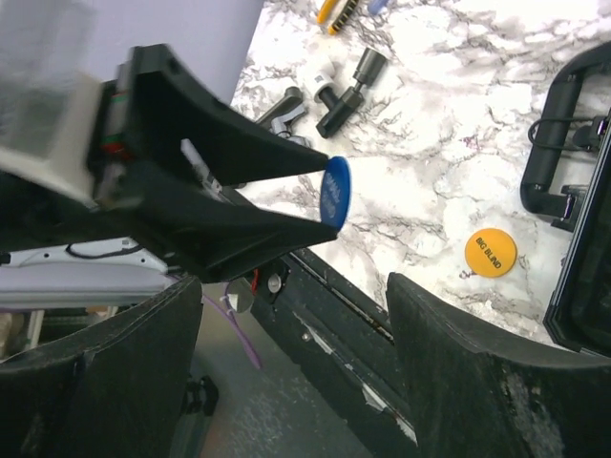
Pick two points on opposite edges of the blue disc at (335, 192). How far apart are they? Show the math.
Actual size ~ 4.1 cm
Edge pixels: (332, 225), (339, 156)
Size in the image = sqrt((339 - 332)**2 + (225 - 156)**2) = 69 px
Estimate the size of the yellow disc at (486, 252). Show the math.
Actual size ~ 4.7 cm
Edge pixels: (465, 252), (516, 252)
Size in the image = 516 - 465 = 51 px
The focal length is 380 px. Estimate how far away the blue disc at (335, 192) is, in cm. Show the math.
Depth = focal length * actual size / size in the image = 380 * 4.1 / 69 = 22.6 cm
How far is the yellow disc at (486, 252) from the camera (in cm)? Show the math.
Depth = focal length * actual size / size in the image = 380 * 4.7 / 51 = 35.0 cm
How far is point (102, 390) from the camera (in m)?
0.075
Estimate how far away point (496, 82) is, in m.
0.373
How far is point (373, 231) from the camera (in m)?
0.466
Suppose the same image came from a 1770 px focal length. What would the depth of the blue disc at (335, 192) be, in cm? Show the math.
Depth = focal length * actual size / size in the image = 1770 * 4.1 / 69 = 105.2 cm
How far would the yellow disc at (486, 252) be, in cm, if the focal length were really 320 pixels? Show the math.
Depth = focal length * actual size / size in the image = 320 * 4.7 / 51 = 29.5 cm
